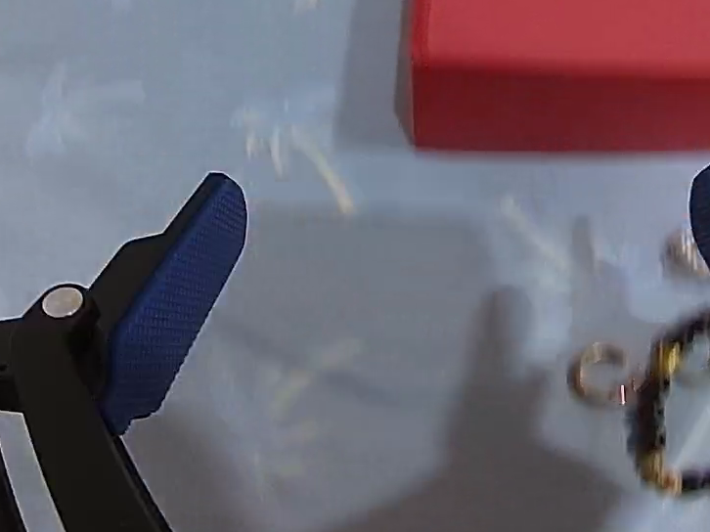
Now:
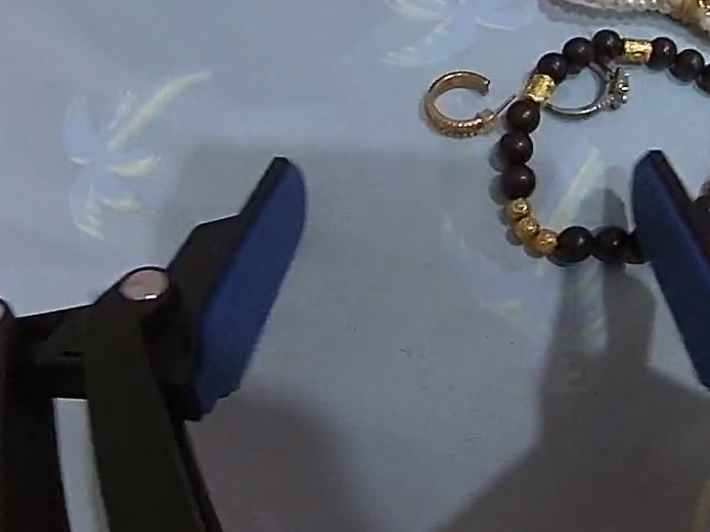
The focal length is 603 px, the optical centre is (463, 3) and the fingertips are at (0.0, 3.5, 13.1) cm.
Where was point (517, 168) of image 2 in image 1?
[651, 429]
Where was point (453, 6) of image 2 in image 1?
[588, 277]
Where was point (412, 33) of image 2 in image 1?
[554, 306]
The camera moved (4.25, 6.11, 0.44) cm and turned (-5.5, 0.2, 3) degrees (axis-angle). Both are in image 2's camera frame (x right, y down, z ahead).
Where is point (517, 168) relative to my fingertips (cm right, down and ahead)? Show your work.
Match in image 1: (651, 429)
Lens distortion: too large to triangulate
Depth ≈ 12.9 cm
Right of the camera = (x − centre x) × depth ÷ focal length = (517 − 463) × 12.9 ÷ 603 = 1.2 cm
Down from the camera = (y − centre y) × depth ÷ focal length = (168 − 3) × 12.9 ÷ 603 = 3.5 cm
From the fingertips = (right, down, depth) − fingertips = (1.2, 3.5, 12.9) − (0.0, 3.5, 13.1) = (1.2, 0.0, -0.2) cm
Would closing now pinch that exact spot? yes
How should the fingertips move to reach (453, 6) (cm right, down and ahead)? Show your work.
Match in image 1: (588, 277)
Lens distortion: too large to triangulate
Depth ≈ 16.3 cm
Right of the camera = (x − centre x) × depth ÷ focal length = (453 − 463) × 16.3 ÷ 603 = -0.3 cm
Down from the camera = (y − centre y) × depth ÷ focal length = (6 − 3) × 16.3 ÷ 603 = 0.1 cm
From the fingertips = (right, down, depth) − fingertips = (-0.3, 0.1, 16.3) − (0.0, 3.5, 13.1) = (-0.3, -3.4, 3.2) cm
Would closing now pinch that exact spot? no
